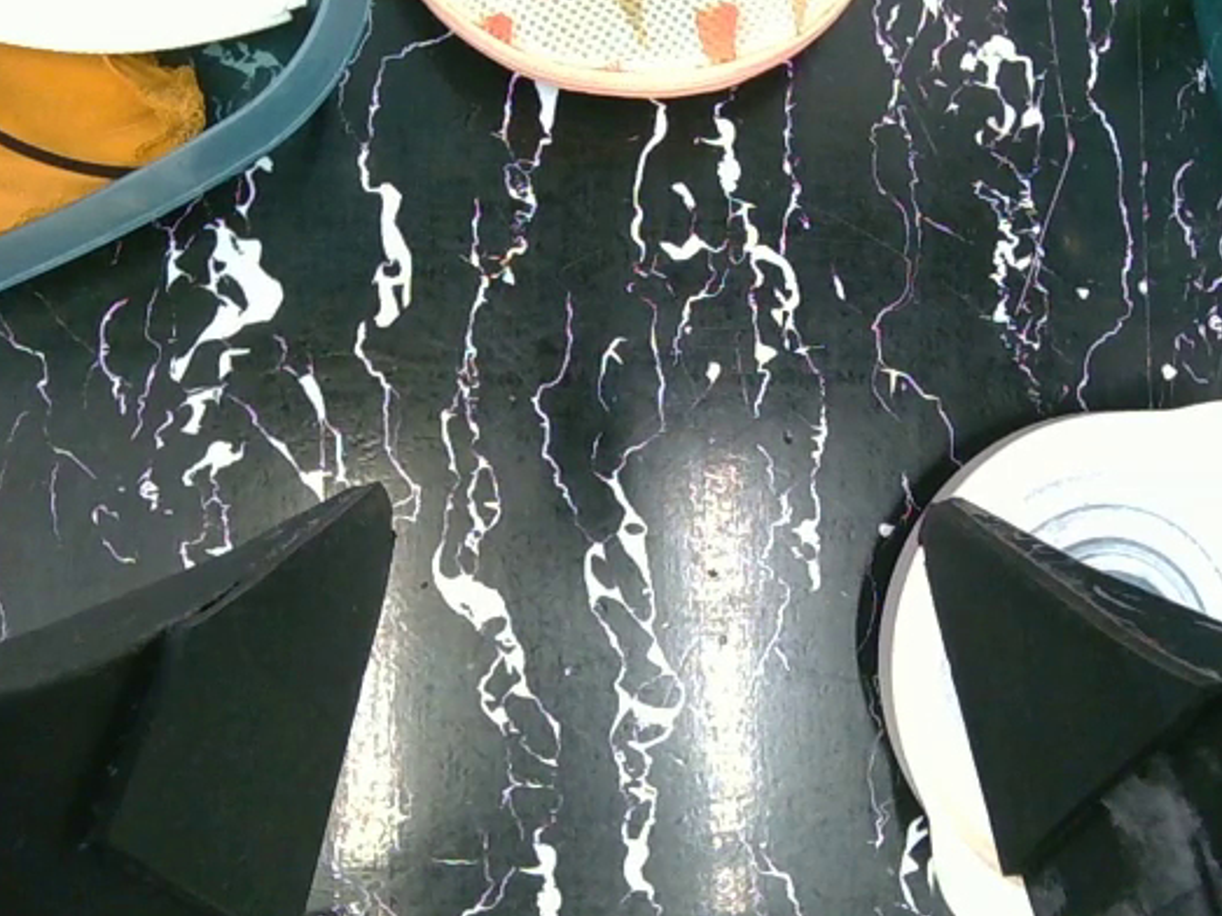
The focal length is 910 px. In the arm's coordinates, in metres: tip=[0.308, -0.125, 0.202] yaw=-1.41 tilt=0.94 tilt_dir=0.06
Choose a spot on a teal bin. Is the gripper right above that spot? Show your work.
Teal bin: at (241, 68)
Spot straight below the gripper: (594, 480)
Gap right in the image: about -0.130 m
Gap up in the image: about 0.147 m
Image right, in the arm's axes = (cos(yaw), sin(yaw)) = (cos(-1.41), sin(-1.41)) = (0.160, -0.987)
Image up, in the arm's axes = (-sin(yaw), cos(yaw)) = (0.987, 0.160)
Move = gap right * image right + gap up * image up = -0.130 * (0.160, -0.987) + 0.147 * (0.987, 0.160) = (0.124, 0.152) m
Goal = tip + move = (0.308, -0.125) + (0.124, 0.152) = (0.432, 0.027) m
Distance to move = sqrt(0.124^2 + 0.152^2) = 0.196 m
Lined up (within 0.02 m)? 0.196 >= 0.02, so no
